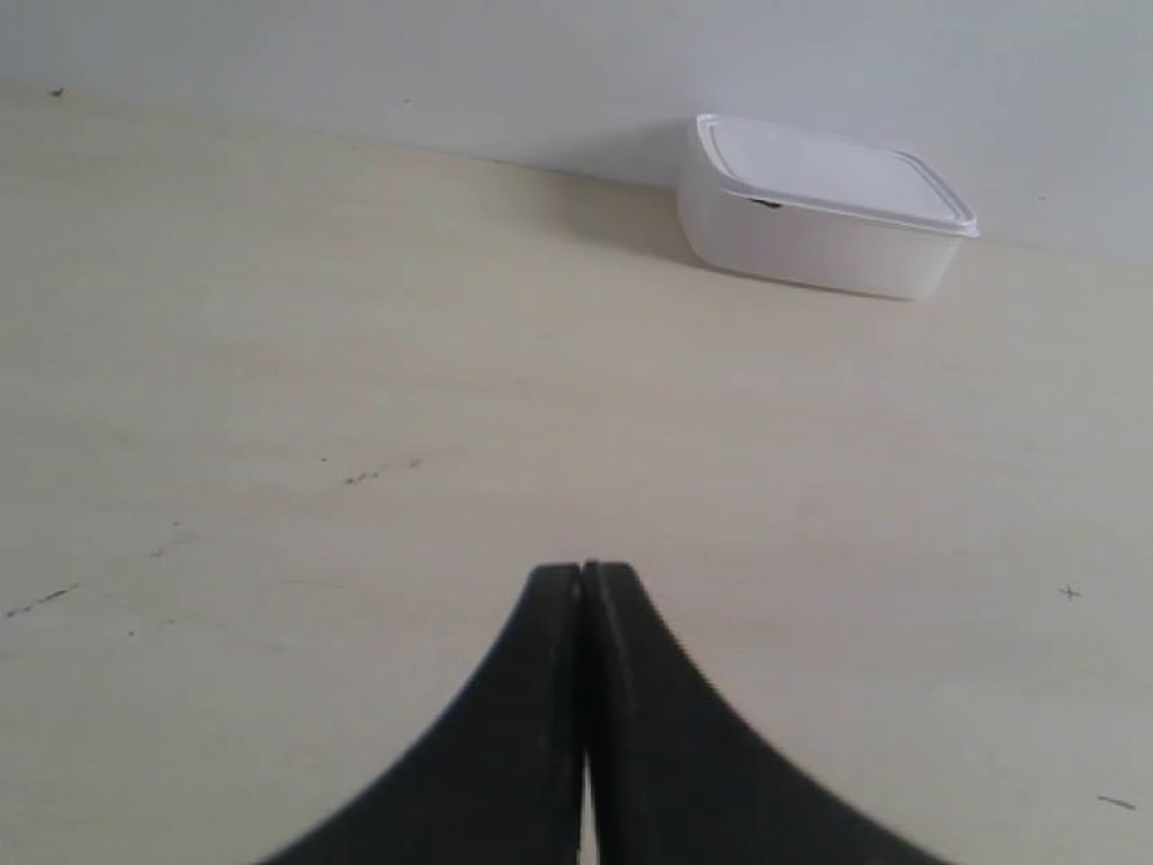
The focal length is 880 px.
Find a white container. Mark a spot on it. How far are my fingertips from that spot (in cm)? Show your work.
Where the fingertips would meet: at (585, 629), depth ≈ 12.0 cm
White container: at (820, 233), depth ≈ 56.8 cm
Forward = object depth - fingertip depth = 56.8 - 12.0 = 44.8 cm
Right of the fingertips ≈ 15.6 cm
Down from the fingertips ≈ -13.4 cm
Total distance = sqrt(forward^2 + right^2 + down^2) = sqrt(44.8^2 + 15.6^2 + (-13.4)^2) = 49.3 cm
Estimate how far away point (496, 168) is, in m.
0.66
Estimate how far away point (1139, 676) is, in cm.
36.8
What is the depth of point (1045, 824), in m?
0.30
